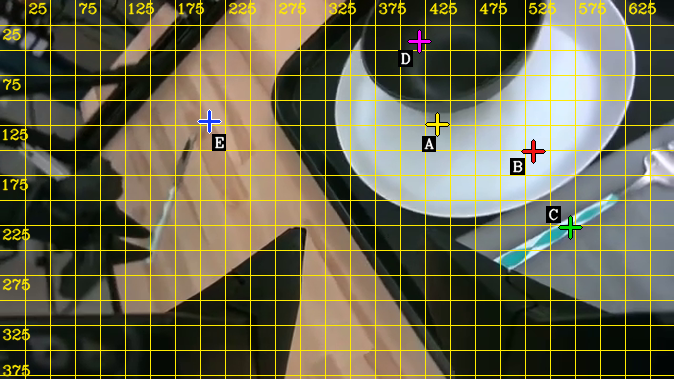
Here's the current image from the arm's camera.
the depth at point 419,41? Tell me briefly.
Approximately 349 millimetres.
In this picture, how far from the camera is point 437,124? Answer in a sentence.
It's about 346 millimetres away.
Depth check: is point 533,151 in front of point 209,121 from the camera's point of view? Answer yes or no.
Yes
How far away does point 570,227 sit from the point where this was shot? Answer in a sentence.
The camera is 263 millimetres from point 570,227.
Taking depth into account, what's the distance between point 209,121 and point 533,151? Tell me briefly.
Just about 444 millimetres.
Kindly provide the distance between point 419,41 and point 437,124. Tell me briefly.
Roughly 87 millimetres.
